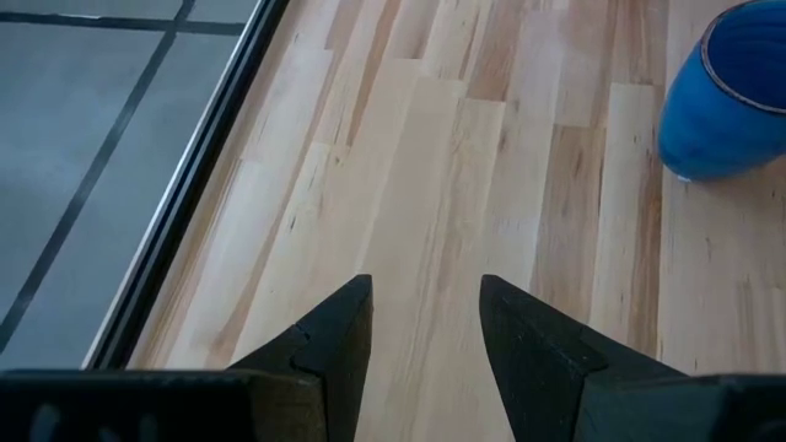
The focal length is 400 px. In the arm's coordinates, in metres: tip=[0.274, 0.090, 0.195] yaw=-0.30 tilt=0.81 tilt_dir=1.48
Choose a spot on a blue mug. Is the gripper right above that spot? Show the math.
Blue mug: pixel (721, 135)
Spot straight below the gripper: (470, 365)
Error right in the picture ≈ 0.169 m
Error up in the picture ≈ 0.127 m
Picture right, in the arm's axes = (cos(yaw), sin(yaw)) = (cos(-0.30), sin(-0.30)) = (0.955, -0.296)
Picture up, in the arm's axes = (-sin(yaw), cos(yaw)) = (0.296, 0.955)
Move = error right × picture right + error up × picture up = 0.169 × (0.955, -0.296) + 0.127 × (0.296, 0.955) = (0.199, 0.071) m
Target = tip + move = (0.274, 0.090) + (0.199, 0.071) = (0.473, 0.161) m
Length of the move = √(0.199² + 0.071²) = 0.211 m
Lined up (within 0.02 m)? 0.211 ≥ 0.02, so no
